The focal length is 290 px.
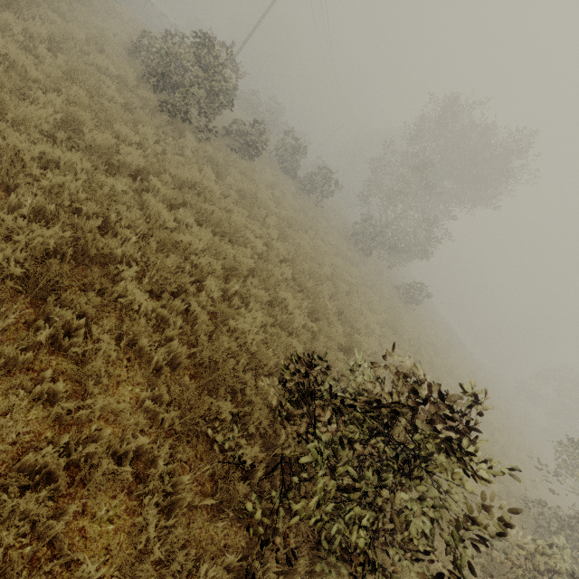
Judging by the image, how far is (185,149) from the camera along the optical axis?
30.9 feet

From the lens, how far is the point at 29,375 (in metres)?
3.00

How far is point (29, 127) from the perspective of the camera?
4.91 meters

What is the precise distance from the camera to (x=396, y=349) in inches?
457

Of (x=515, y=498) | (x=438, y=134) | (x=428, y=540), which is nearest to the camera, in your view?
(x=428, y=540)

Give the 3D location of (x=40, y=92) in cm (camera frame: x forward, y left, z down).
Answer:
(549, 473, -373)

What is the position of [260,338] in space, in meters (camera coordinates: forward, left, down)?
(5.14, 0.52, 0.87)

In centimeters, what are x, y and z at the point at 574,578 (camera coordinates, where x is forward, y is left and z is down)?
(545, -538, 544)

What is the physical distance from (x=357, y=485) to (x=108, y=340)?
306cm

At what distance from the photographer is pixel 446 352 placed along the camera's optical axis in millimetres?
21547

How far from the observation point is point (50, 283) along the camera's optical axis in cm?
342

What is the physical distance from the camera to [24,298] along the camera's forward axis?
3453 millimetres

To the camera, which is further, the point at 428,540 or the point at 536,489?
the point at 536,489

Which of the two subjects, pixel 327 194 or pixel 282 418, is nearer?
pixel 282 418

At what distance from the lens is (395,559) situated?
3.01m

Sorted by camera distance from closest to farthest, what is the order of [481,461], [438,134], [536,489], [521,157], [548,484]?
[481,461] → [536,489] → [548,484] → [521,157] → [438,134]

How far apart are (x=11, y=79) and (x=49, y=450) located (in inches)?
274

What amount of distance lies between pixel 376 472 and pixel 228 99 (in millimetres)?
13495

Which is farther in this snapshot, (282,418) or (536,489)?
(536,489)

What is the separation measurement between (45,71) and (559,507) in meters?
18.6
